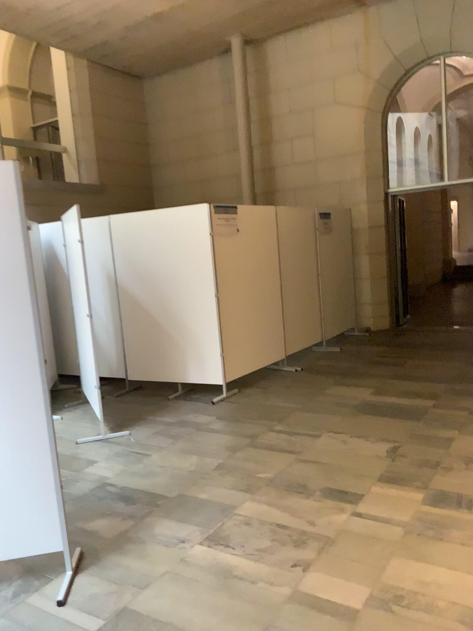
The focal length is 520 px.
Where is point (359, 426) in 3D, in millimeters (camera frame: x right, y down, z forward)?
(962, 887, 4125)

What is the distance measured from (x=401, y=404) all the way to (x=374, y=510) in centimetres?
185

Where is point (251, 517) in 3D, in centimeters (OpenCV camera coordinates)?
(8, 112, 287)

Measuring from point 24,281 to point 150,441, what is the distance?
2.21 metres

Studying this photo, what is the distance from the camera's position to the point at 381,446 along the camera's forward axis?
3.70 m

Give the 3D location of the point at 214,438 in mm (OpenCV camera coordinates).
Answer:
(-183, 989, 4145)

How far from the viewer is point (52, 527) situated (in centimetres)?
248

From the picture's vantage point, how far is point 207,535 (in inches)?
108

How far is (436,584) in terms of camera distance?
2.23m

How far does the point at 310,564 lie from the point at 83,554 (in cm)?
113

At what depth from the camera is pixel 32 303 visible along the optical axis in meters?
2.34

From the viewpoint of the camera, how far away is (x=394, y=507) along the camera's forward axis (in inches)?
113

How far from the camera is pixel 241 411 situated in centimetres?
479

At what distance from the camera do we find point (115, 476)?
3.57m

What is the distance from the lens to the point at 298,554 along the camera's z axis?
2.50 meters

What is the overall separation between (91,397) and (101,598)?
2112 millimetres
